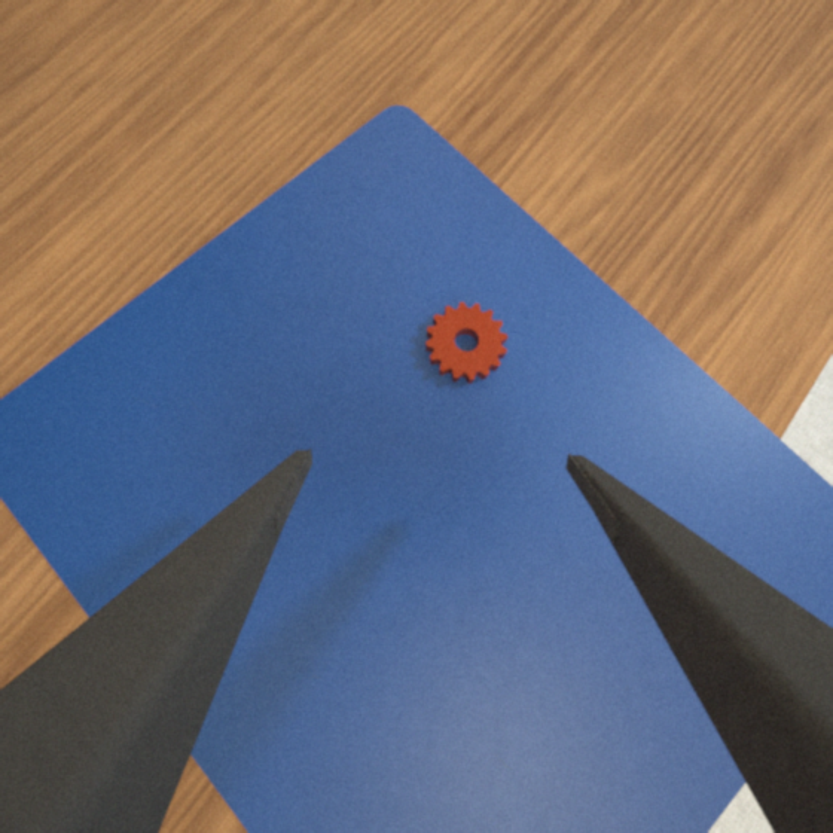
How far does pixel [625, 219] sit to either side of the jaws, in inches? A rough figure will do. 4 in to the right
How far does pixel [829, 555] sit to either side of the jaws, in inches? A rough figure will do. 7 in to the right
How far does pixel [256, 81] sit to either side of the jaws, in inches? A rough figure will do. 4 in to the left
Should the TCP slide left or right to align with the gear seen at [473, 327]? right
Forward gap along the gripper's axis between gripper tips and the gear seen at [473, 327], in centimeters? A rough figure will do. 8 cm
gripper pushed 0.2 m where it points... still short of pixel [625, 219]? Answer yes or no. no
